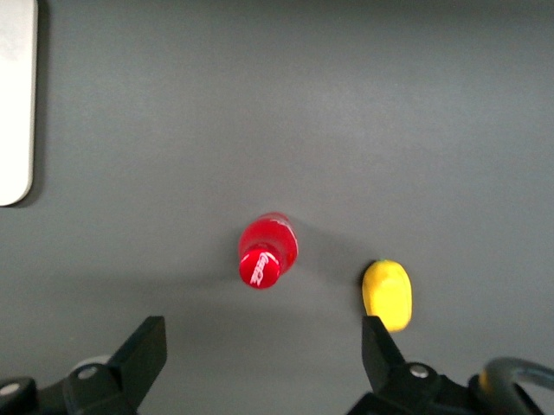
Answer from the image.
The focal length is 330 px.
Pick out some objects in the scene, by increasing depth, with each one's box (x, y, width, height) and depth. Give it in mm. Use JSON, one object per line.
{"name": "red bottle", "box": [239, 213, 59, 76], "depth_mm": 217}
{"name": "yellow plastic object", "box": [362, 259, 50, 73], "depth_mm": 351}
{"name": "white rectangular object", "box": [0, 0, 38, 206], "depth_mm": 385}

